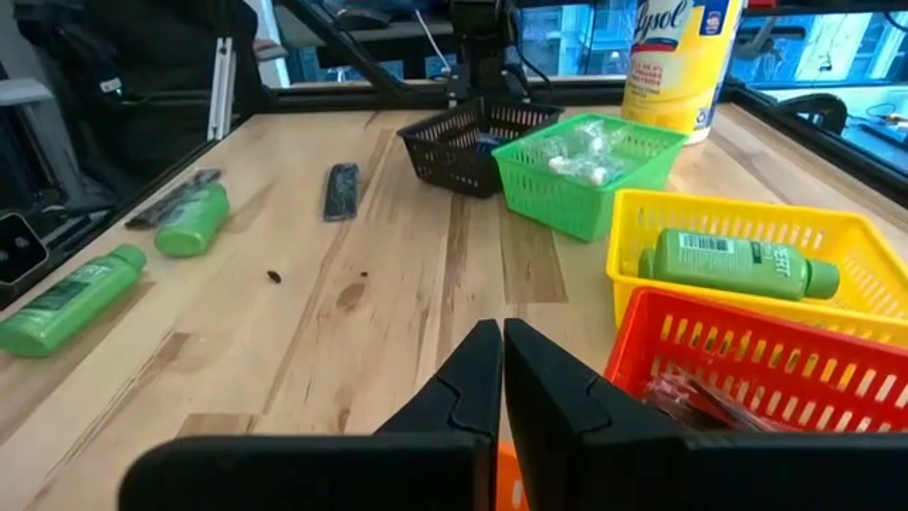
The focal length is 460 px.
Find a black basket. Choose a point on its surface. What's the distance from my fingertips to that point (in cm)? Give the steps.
Where the fingertips would meet: pixel (508, 337), depth ≈ 10.9 cm
Black basket: pixel (449, 148), depth ≈ 43.3 cm
Ahead = object depth - fingertip depth = 43.3 - 10.9 = 32.4 cm
Right of the fingertips ≈ -2.4 cm
Down from the fingertips ≈ -12.2 cm
Total distance = √(ahead² + right² + down²) = √(32.4² + (-2.4)² + (-12.2)²) = 34.7 cm
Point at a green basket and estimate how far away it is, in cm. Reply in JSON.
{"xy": [559, 200], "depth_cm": 36.4}
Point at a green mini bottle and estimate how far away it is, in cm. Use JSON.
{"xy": [51, 318], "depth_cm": 28.8}
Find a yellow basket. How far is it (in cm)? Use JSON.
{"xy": [833, 236], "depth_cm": 28.9}
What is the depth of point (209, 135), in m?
0.628
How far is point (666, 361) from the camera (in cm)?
23.4
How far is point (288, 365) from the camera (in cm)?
27.8
